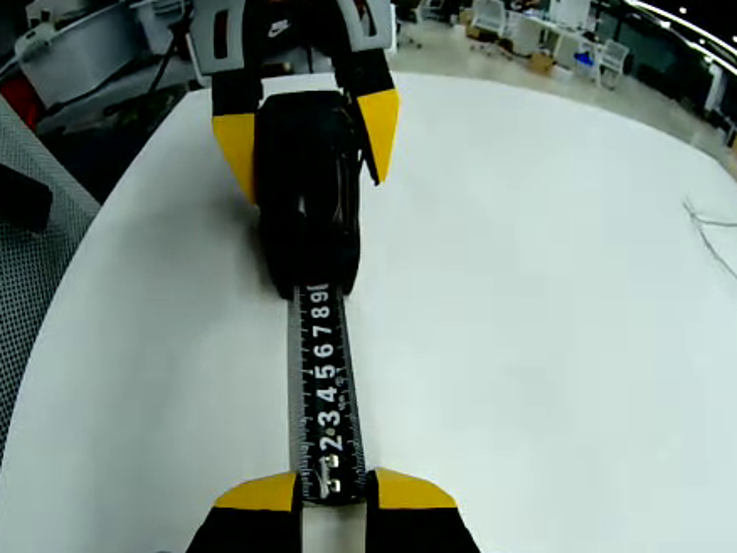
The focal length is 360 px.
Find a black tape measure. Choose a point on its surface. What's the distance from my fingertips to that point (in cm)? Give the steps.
Where the fingertips would meet: at (347, 458), depth: about 12.5 cm
Black tape measure: at (328, 456), depth: about 11.9 cm
Forward = object depth - fingertip depth = 11.9 - 12.5 = -0.6 cm
Right of the fingertips: about -0.7 cm
Down from the fingertips: about -0.4 cm
Distance = sqrt(forward^2 + right^2 + down^2) = sqrt((-0.6)^2 + (-0.7)^2 + (-0.4)^2) = 1.0 cm
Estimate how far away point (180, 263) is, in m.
0.18
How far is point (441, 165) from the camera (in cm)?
23.4
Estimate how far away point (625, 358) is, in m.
0.14
